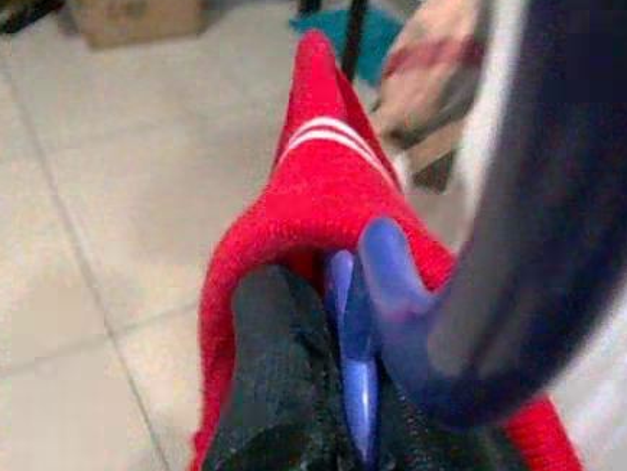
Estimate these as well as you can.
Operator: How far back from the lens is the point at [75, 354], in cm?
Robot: 91.1 cm
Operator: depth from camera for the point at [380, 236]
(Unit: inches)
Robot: 2.8 in
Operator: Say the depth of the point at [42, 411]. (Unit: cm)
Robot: 83.9 cm
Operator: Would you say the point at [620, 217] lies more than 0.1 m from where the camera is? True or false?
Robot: False
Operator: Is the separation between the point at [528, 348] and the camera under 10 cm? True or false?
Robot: True
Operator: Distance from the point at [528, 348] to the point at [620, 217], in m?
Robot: 0.015 m
